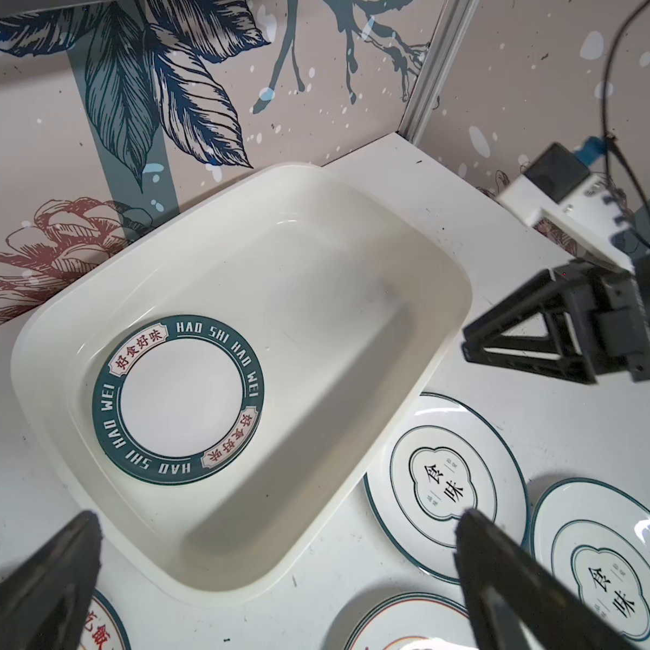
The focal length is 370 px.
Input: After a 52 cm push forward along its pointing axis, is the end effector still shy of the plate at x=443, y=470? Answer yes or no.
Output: no
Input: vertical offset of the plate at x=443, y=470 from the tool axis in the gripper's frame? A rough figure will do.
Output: You'd move 24 cm down.
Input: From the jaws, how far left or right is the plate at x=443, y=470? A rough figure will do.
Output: Around 19 cm right.
